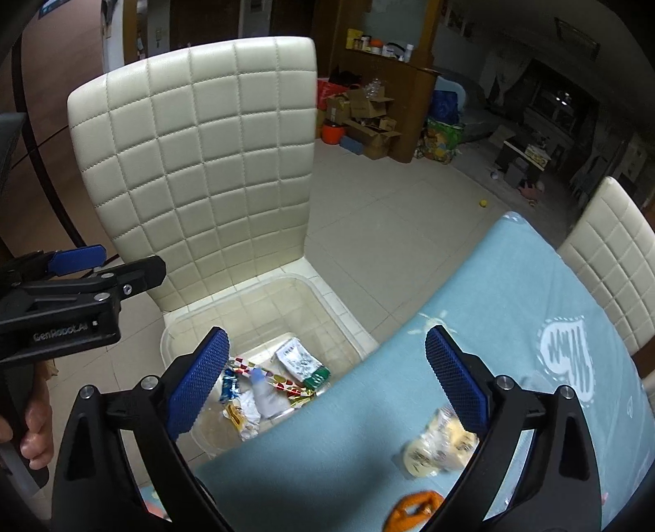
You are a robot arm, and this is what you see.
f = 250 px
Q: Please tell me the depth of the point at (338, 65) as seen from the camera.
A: approx. 70.2 in
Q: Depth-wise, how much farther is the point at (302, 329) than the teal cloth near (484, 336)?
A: approx. 10.1 in
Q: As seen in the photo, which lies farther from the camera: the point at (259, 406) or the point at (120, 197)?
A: the point at (259, 406)
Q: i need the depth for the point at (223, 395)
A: approx. 15.4 in
